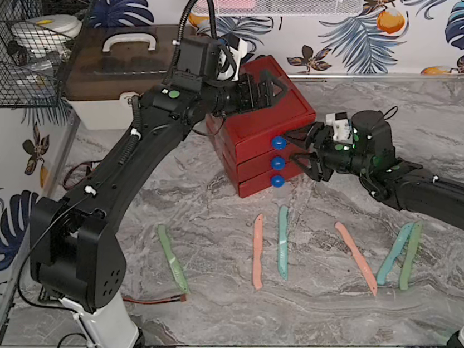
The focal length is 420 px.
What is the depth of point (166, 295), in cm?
85.1
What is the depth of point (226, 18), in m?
1.126
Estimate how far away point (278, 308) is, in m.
0.838
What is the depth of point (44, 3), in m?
0.955
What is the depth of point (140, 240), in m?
0.925
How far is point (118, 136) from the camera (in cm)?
110.5
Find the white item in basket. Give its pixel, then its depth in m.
(48, 36), 0.817 m
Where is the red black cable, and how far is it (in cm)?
(181, 298), 84.5 cm
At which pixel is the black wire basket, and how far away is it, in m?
(20, 49), 0.840 m
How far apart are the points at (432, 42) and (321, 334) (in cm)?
82.9
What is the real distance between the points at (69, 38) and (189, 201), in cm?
44.2
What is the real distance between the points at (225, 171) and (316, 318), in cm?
39.0
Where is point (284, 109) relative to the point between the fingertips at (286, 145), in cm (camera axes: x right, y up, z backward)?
-0.2, 7.6, -0.1
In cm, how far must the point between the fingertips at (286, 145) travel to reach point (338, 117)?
12.8
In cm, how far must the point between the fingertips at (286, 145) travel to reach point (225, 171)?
22.1
